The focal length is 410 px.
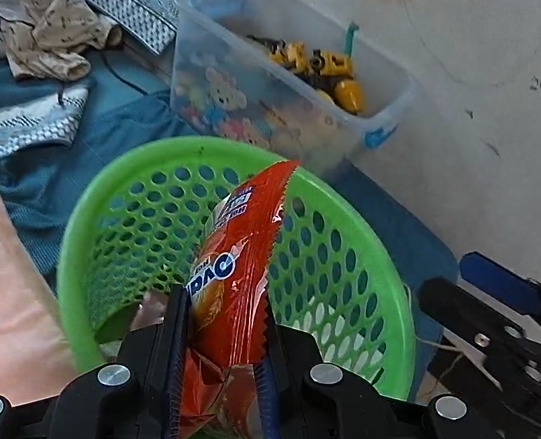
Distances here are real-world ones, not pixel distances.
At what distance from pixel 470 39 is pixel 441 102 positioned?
0.146 metres

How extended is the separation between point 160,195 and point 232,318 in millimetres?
256

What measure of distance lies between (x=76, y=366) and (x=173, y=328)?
0.127 m

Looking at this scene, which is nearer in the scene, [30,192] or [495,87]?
[30,192]

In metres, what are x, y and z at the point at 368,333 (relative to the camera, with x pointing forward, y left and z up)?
(0.341, -0.085, -0.098)

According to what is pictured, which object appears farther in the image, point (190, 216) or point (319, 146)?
point (319, 146)

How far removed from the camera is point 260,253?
0.101 m

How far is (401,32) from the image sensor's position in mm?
752

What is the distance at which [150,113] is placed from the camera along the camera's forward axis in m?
0.794

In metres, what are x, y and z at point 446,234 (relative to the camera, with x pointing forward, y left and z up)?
(0.903, -0.411, -0.040)

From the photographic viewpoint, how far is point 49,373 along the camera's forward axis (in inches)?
7.38

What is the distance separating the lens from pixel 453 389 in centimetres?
106.8

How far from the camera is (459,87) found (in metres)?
0.738

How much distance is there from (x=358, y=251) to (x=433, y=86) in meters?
0.566

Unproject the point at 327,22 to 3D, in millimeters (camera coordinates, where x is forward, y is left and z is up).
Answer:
(814, -134, 420)

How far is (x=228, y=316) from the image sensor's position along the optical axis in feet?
0.325

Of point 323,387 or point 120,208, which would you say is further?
point 120,208

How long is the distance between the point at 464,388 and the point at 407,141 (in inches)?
28.96

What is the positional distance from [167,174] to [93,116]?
1.675ft

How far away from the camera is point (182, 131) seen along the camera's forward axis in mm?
793

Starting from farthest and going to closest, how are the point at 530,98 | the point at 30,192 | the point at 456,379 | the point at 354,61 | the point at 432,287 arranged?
the point at 456,379 → the point at 354,61 → the point at 530,98 → the point at 30,192 → the point at 432,287

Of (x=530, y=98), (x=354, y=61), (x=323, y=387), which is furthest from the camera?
(x=354, y=61)

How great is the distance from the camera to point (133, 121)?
763 millimetres
